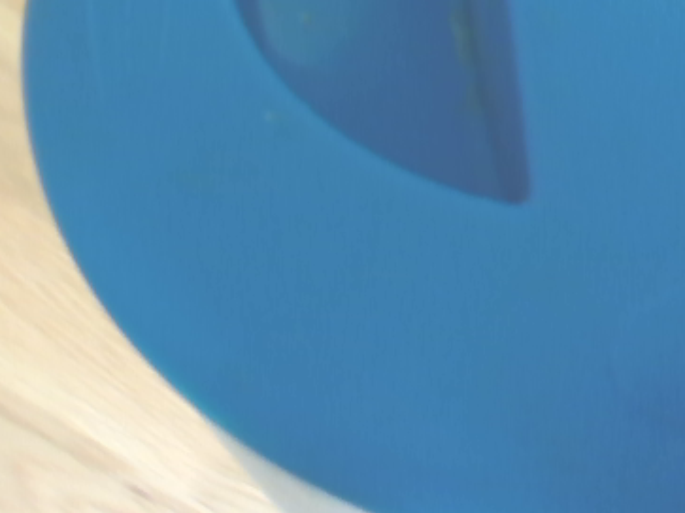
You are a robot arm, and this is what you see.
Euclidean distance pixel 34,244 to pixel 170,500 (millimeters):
89
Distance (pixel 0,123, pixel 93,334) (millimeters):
73
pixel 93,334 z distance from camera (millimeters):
350
